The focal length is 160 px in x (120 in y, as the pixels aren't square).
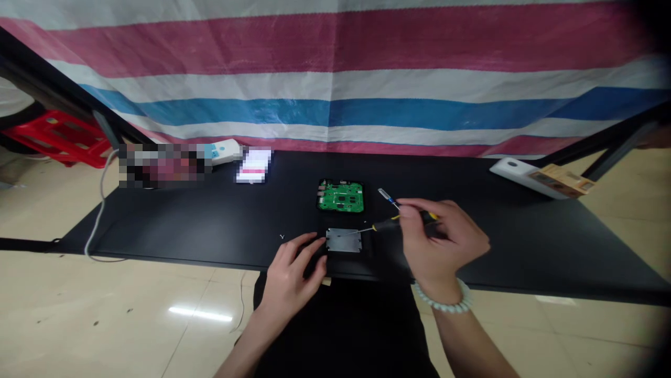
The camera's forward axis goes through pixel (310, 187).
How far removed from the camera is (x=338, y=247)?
0.298m

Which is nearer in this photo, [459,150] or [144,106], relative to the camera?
[144,106]

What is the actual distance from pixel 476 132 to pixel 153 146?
762mm

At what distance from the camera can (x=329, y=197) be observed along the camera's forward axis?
366 millimetres

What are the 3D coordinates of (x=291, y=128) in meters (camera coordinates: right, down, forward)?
(-0.049, -0.199, 0.416)

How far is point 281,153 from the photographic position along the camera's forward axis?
0.496 metres

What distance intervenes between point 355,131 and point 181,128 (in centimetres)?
45.7

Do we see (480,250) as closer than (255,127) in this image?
Yes

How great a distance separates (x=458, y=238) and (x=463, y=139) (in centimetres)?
38.3

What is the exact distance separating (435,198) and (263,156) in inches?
19.55

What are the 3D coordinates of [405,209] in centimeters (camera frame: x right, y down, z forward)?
(10.1, 3.0, 17.4)

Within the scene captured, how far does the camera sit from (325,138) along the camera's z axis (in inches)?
16.85

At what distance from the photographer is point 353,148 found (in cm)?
45.9

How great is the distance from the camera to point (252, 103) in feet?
1.141

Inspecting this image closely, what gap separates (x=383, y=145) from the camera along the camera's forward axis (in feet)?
1.436

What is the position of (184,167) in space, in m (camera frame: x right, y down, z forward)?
(-0.330, -0.072, 0.429)

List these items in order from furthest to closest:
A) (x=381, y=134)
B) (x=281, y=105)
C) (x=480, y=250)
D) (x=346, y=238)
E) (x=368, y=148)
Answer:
1. (x=368, y=148)
2. (x=381, y=134)
3. (x=281, y=105)
4. (x=346, y=238)
5. (x=480, y=250)

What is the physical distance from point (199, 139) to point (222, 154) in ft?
0.393

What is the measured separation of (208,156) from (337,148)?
1.182 feet

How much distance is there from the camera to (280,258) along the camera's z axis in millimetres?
256

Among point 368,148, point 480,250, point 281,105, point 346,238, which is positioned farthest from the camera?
point 368,148

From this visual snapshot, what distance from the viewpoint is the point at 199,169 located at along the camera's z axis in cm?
44.9

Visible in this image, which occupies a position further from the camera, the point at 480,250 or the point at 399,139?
the point at 399,139
